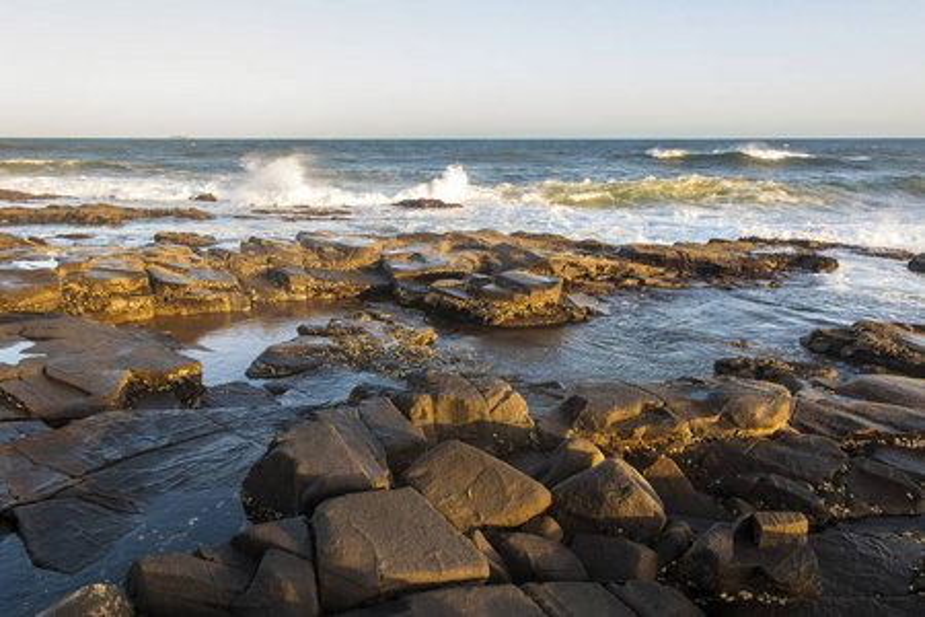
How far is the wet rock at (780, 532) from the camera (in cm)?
380.3
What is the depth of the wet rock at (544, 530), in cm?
407.8
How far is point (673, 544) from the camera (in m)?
3.974
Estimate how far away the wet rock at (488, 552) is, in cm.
363.3
